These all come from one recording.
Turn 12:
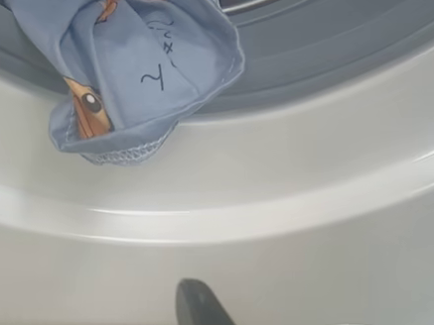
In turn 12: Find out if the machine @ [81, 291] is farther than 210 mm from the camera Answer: yes
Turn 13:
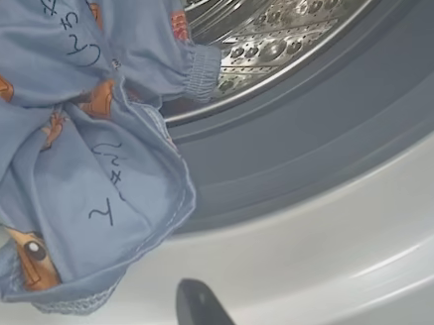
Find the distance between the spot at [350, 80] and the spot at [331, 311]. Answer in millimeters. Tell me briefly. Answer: approx 123 mm
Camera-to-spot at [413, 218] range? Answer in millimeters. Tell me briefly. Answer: It's about 270 mm away.
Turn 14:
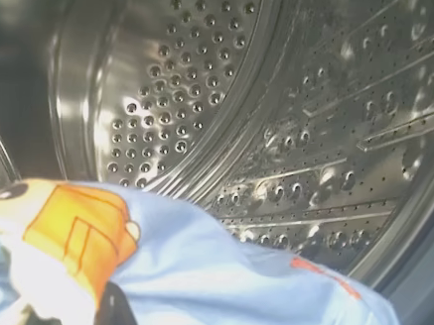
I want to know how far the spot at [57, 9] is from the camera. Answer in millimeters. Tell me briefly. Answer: Around 363 mm.
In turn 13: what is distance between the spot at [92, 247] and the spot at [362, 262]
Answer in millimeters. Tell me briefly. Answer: Looks like 158 mm.
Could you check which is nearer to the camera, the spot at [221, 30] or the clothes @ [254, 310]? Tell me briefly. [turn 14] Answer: The clothes @ [254, 310], by the look of it.
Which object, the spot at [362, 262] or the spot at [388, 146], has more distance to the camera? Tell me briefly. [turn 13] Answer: Probably the spot at [362, 262].
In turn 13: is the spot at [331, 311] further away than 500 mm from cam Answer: no
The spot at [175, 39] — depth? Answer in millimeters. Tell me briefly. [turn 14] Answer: Looks like 422 mm.
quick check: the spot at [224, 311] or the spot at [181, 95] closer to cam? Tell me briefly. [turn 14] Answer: The spot at [224, 311] is closer.
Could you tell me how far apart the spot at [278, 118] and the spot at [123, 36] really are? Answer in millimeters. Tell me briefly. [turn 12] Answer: It comes to 92 mm.
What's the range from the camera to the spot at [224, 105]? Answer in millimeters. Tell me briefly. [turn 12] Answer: About 252 mm from the camera.
